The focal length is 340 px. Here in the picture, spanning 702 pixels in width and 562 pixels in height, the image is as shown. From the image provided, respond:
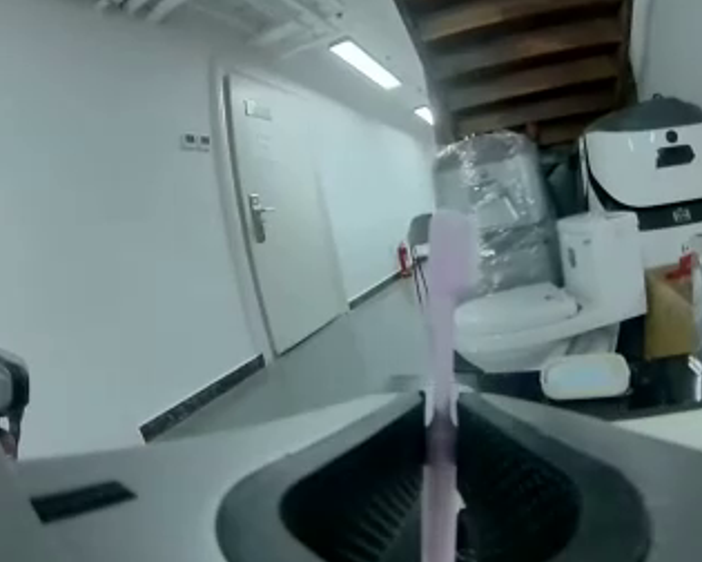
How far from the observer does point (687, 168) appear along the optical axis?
78.8 centimetres

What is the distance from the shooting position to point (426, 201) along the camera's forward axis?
538.0 cm

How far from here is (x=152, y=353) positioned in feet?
5.773

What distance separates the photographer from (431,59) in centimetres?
173.1

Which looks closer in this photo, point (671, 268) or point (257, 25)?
point (671, 268)

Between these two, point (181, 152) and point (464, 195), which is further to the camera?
point (181, 152)

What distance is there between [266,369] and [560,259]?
1.951m

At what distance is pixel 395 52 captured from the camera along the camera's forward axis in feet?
9.859

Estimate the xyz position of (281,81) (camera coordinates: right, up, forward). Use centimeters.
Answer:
(-66.6, 166.3, 263.6)

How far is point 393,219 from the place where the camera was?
167.57 inches

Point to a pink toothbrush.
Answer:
(437, 393)

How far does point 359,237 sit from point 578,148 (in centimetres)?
250.8

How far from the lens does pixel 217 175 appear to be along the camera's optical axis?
84.64 inches

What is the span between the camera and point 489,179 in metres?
1.270

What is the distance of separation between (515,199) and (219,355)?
188.4cm

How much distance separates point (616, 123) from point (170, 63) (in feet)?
8.055

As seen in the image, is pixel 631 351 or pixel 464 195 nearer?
pixel 631 351

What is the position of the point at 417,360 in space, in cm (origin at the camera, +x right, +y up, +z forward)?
(38.0, -47.5, 197.7)
